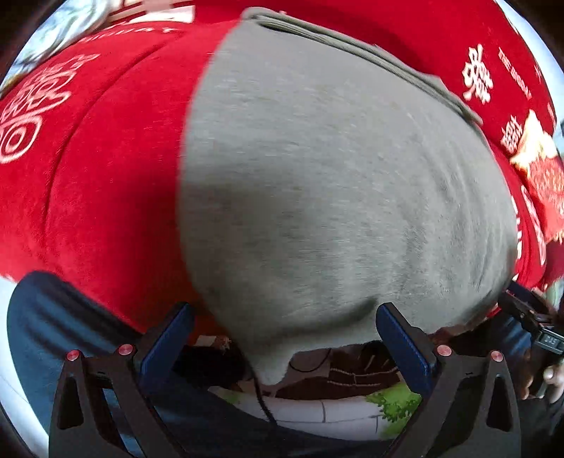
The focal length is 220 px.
Point column 183, row 128 has a depth from the camera of 9.8 cm.
Going straight from point column 431, row 115 to point column 183, row 128 covers 23.7 cm.
The camera depth at point column 262, row 103 is 10.9 cm.
